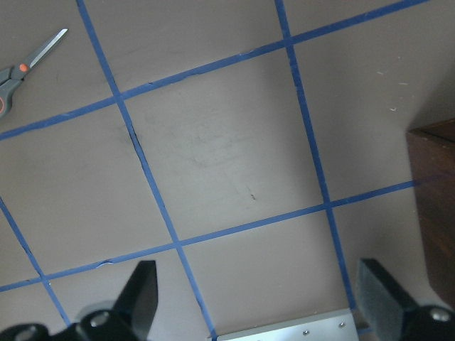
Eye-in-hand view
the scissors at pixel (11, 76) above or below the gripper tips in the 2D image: above
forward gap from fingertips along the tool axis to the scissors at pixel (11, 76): 11 in
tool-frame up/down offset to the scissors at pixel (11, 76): up: 6 in
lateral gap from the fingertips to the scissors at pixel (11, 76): left: 12 in
